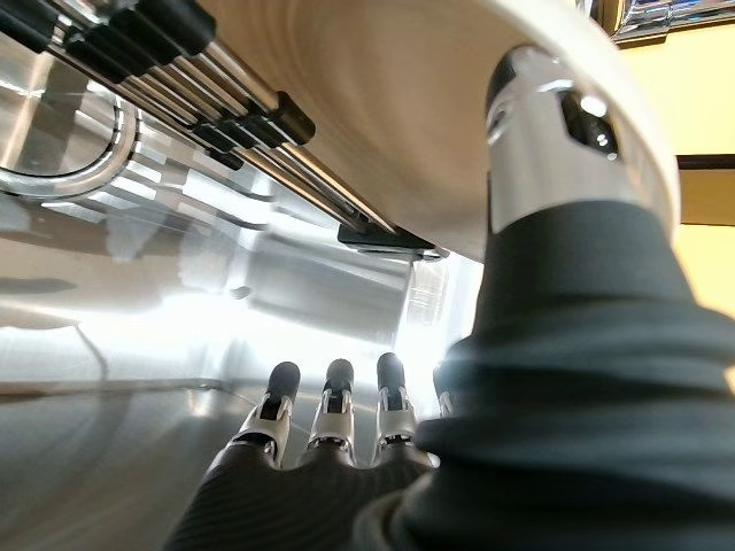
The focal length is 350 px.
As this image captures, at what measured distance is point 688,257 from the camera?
12.03 inches

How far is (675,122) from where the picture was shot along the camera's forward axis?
32.0cm

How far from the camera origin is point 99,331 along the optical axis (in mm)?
297

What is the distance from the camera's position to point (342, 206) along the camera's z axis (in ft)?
0.823

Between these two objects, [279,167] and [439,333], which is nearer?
[279,167]

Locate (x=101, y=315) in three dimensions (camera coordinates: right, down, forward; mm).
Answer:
(-220, 27, 296)

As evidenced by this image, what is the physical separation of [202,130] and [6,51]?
0.189m

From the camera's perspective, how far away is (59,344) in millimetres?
275

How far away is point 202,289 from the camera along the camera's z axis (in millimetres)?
365

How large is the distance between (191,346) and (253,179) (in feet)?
0.616

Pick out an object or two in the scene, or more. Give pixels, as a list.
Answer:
- plate [392, 92]

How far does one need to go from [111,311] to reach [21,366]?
0.223ft

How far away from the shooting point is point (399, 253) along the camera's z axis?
0.280 metres

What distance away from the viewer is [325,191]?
221mm

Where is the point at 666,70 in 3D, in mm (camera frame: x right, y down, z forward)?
(282, -199, 331)
